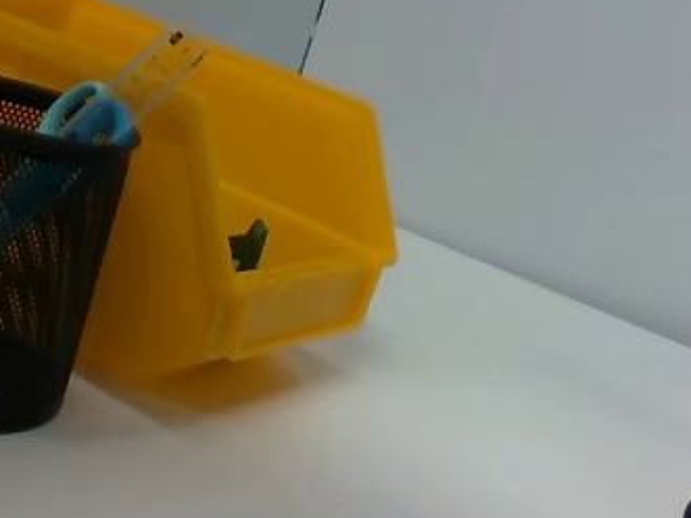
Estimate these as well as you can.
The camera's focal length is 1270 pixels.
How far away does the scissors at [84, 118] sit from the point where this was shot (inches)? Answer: 16.8in
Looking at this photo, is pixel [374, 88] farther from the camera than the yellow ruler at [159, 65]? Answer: yep
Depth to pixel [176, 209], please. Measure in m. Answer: 0.464m
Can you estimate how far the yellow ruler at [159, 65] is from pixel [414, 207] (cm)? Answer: 51.9cm
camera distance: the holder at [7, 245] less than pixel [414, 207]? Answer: yep
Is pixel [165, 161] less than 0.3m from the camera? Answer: nope
